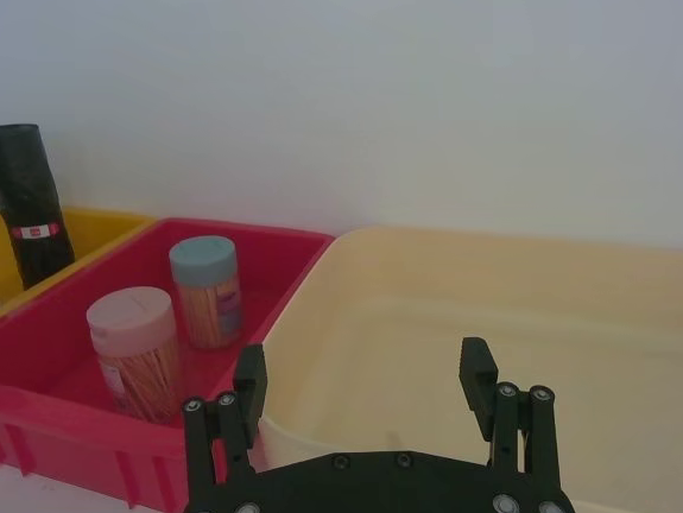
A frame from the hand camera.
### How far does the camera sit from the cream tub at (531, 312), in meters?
Around 0.391 m.

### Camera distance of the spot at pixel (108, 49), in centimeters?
Around 39.6 cm.

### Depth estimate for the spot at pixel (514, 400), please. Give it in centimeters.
Around 14.4 cm.

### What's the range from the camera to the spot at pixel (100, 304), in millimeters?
Around 284 mm.

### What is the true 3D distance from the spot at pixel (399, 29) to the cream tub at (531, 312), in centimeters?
Around 25.0 cm.

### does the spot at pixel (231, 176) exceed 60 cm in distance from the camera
No.

